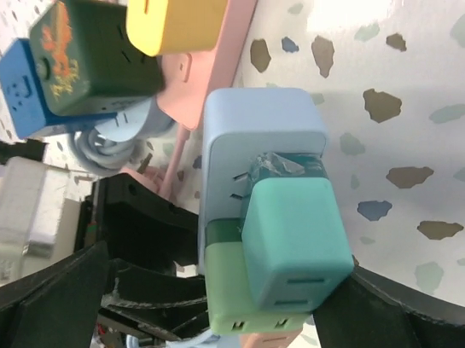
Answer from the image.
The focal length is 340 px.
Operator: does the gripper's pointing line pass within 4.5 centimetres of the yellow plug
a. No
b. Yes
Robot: a
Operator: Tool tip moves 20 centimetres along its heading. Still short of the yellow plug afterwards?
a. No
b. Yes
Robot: a
